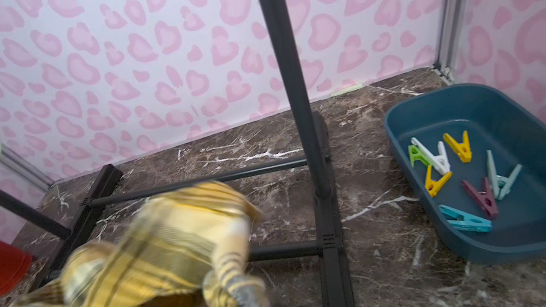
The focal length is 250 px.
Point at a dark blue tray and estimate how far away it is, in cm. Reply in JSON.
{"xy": [526, 114], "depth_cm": 32.4}
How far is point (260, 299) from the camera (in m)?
0.083
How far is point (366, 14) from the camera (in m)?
0.512
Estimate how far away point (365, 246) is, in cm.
35.0
